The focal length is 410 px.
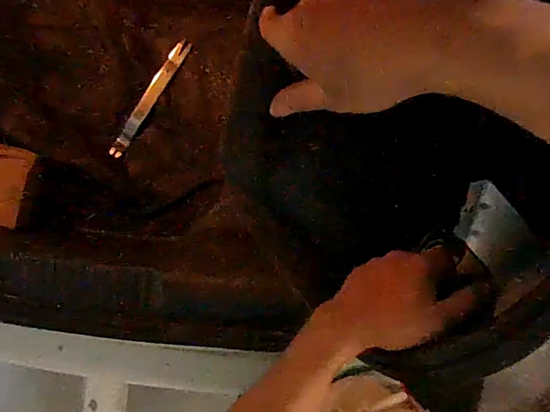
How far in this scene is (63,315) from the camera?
639 millimetres

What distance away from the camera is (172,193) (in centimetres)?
73.5

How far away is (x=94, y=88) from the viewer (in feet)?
2.198

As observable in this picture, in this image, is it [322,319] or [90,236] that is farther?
[90,236]

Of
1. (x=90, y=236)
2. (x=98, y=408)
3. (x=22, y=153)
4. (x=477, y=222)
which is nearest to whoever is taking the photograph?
(x=477, y=222)

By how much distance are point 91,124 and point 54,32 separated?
0.145 metres

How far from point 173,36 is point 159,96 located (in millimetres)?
100

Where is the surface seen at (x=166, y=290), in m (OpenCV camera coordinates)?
(-0.194, 0.150, 0.729)

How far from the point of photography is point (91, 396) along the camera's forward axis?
1.186m

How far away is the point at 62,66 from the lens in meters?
0.641

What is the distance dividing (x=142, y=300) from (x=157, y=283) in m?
0.038

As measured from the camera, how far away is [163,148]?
2.336 ft

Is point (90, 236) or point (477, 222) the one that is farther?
point (90, 236)

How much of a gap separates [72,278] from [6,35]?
0.375 metres

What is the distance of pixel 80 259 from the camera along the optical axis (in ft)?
2.213

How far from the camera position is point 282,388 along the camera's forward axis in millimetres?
323

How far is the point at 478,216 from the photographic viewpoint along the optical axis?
31.6 centimetres

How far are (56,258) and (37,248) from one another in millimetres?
31

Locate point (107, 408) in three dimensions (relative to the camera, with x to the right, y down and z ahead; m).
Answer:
(-0.494, 0.596, 1.201)

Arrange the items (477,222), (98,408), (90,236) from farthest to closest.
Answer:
(98,408) > (90,236) > (477,222)

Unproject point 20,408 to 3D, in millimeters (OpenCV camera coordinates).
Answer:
(-766, 611, 1224)

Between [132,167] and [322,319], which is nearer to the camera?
[322,319]

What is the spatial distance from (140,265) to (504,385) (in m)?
0.576
